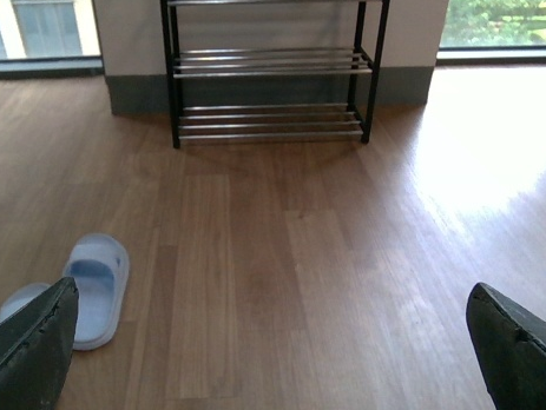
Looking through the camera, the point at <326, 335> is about 29.1 inches away.
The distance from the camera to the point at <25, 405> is 3.0 inches.
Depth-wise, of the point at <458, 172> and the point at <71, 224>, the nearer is the point at <71, 224>.
